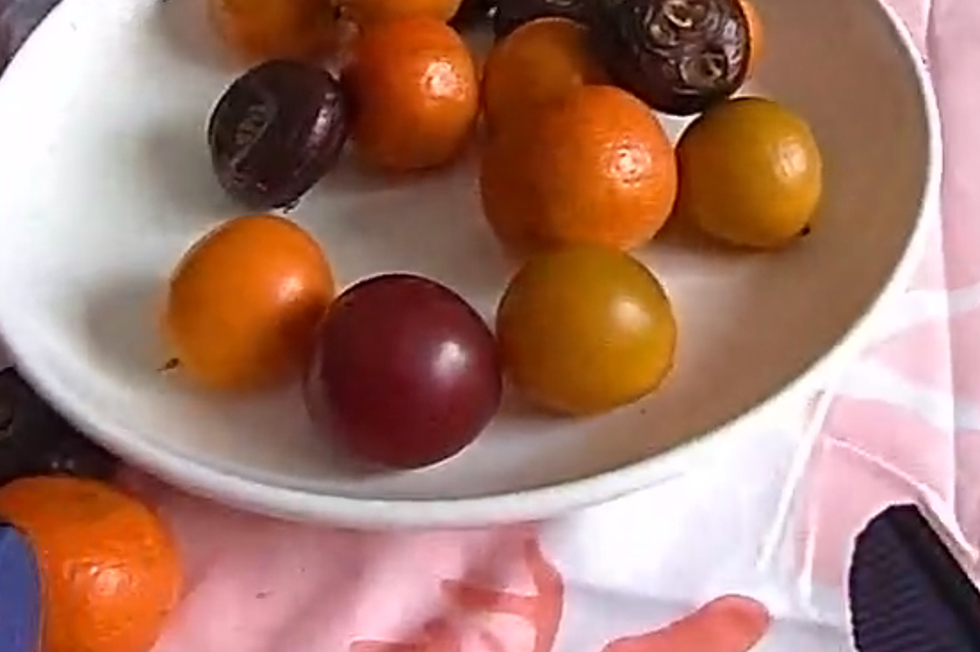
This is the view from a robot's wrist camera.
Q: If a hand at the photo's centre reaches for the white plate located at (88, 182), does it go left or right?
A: left
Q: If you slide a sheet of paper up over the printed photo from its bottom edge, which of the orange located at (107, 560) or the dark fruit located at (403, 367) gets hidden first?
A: the orange
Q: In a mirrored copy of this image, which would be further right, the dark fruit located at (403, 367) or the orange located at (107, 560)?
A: the orange
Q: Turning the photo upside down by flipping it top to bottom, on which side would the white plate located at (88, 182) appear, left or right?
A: left
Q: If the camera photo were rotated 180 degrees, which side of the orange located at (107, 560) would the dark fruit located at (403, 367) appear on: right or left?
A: left
